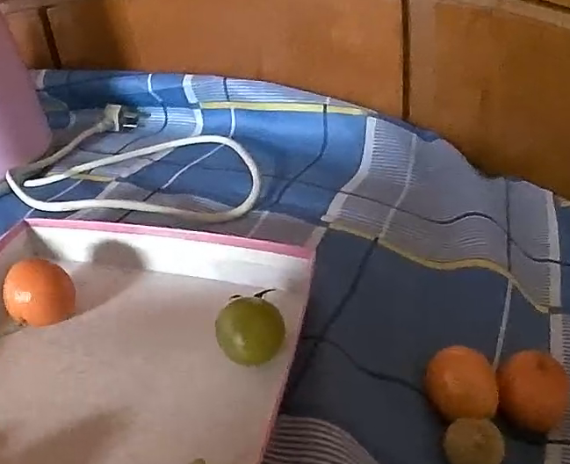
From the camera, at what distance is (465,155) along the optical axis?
0.482 m

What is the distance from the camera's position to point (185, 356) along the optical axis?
0.260 m

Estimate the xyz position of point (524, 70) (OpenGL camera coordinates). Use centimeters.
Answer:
(21.0, 15.0, -42.3)

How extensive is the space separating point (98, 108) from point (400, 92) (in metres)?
0.307

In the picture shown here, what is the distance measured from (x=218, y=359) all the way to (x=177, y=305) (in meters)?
0.049

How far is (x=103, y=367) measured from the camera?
25.2cm

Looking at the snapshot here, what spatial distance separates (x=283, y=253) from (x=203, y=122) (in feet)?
0.909

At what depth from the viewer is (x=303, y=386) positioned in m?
0.246

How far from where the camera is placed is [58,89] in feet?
1.801

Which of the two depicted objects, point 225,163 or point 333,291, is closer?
point 333,291

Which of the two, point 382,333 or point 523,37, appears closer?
point 382,333

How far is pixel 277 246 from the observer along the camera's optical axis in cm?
29.8

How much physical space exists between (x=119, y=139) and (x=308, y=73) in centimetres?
19.3

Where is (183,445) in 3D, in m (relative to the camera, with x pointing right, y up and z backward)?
(-0.042, -0.090, -0.214)

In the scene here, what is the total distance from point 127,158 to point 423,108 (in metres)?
0.269

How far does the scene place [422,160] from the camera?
1.450ft

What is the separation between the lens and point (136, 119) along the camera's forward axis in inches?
21.72

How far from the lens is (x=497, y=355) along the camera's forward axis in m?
0.275

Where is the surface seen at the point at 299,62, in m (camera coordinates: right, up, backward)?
(0.020, 0.159, -0.492)

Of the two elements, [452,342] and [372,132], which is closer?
[452,342]

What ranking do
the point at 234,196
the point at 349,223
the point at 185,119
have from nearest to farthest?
1. the point at 349,223
2. the point at 234,196
3. the point at 185,119

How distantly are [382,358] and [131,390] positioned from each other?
0.127 metres

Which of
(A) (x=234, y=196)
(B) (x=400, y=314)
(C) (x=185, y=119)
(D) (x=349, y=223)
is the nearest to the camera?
(B) (x=400, y=314)
